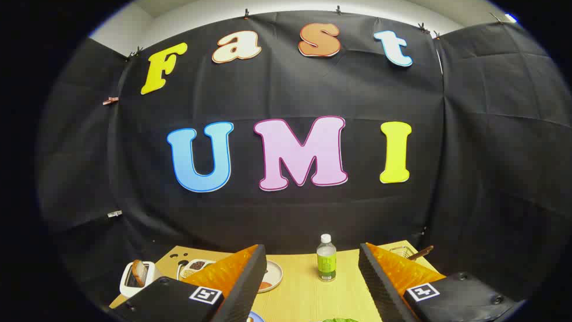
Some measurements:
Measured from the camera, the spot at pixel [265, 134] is 76cm away.
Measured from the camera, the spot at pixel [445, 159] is 72cm away.
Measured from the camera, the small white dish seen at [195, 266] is 62cm away.
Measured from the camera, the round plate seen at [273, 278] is 57cm away.
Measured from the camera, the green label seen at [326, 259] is 50cm away.
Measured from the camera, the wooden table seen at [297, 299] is 45cm away.
